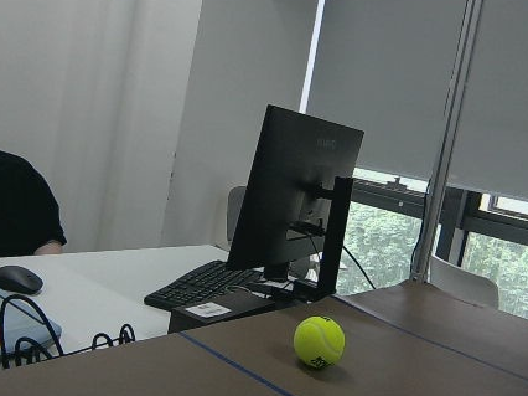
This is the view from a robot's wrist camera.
* **the tennis ball aperture needed:** 66 mm
* **distance the monitor at (296, 199) to the tennis ball at (317, 340):** 497 mm
* **the monitor at (296, 199) compared to the tennis ball, nearer:** the tennis ball
